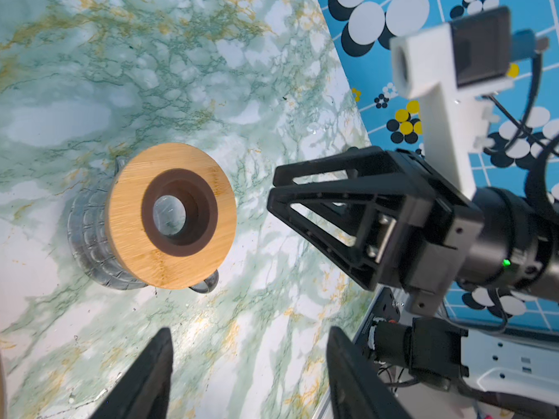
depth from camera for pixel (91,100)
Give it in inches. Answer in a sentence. From where the picture was taken, pixel (91,100) is about 9.9 in away.
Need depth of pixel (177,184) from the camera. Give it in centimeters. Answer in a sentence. The depth of pixel (177,184) is 20.3 cm.
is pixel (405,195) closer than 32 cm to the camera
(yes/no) Yes.
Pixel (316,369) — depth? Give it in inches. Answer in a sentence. Pixel (316,369) has a depth from the camera of 17.6 in.
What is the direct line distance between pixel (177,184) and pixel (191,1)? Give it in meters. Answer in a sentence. The direct distance between pixel (177,184) and pixel (191,1) works out to 0.286 m.
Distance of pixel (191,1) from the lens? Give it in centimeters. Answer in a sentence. Seen from the camera, pixel (191,1) lies at a depth of 34.3 cm.
